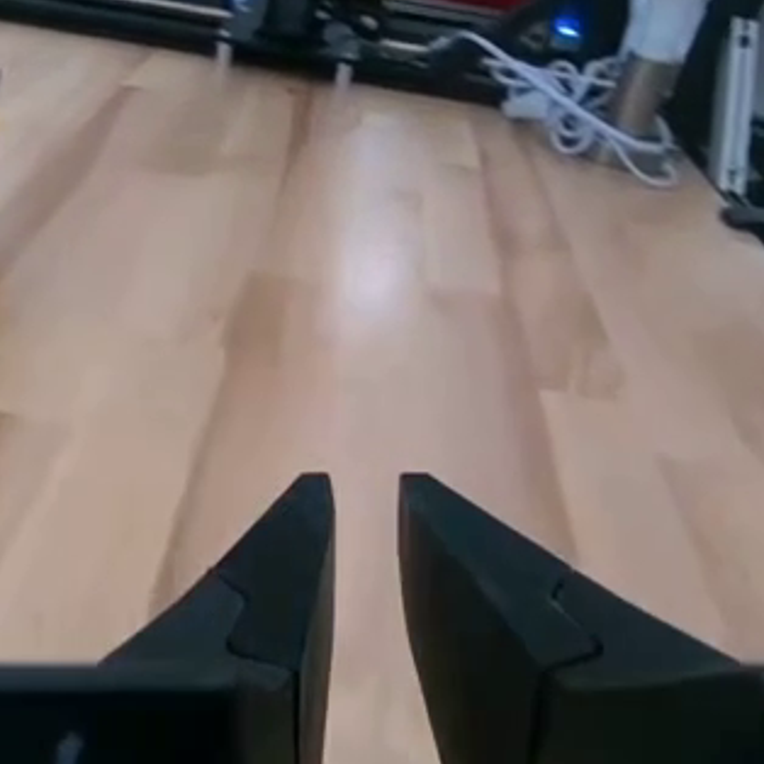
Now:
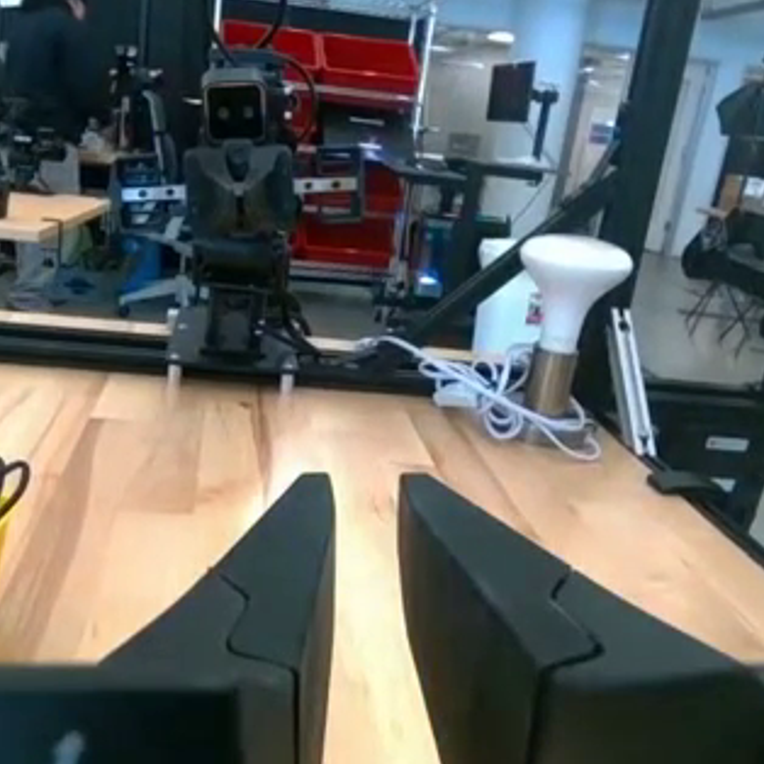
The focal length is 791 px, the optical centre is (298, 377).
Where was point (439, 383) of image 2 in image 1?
[512, 90]
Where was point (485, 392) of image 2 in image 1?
[559, 100]
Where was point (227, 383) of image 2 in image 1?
[279, 71]
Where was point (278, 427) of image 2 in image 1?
[323, 115]
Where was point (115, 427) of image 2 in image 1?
[147, 95]
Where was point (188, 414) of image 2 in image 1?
[228, 94]
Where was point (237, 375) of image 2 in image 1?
[291, 63]
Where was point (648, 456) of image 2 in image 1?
[732, 192]
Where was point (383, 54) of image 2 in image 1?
out of view
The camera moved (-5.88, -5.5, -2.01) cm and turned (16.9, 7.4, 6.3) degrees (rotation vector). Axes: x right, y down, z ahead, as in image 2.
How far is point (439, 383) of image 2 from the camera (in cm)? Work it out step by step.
Match in image 1: (512, 90)
Lens distortion: small
Corrected for the turn = (512, 90) rotated by (-16.9, -7.4, -6.3) degrees = (378, 324)
Shift in x = 378 - 439 = -61 px
Pixels from centre = 378 - 298 = 80 px
Depth = (focal length * move right - pixels from centre * move ahead) / shift = (791 * (-5.88) - 80 * (-2.01)) / (-61) = (-4651.08 - (-160.8)) / (-61) = -4490.28 / (-61) = 73.6 cm
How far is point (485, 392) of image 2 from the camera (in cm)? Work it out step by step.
Match in image 1: (559, 100)
Lens distortion: small
Corrected for the turn = (559, 100) rotated by (-16.9, -7.4, -6.3) degrees = (421, 329)
Shift in x = 421 - 485 = -64 px
Pixels from centre = 421 - 298 = 123 px
Depth = (focal length * move right - pixels from centre * move ahead) / shift = (791 * (-5.88) - 123 * (-2.01)) / (-64) = (-4651.08 - (-247.23)) / (-64) = -4403.85 / (-64) = 68.8 cm
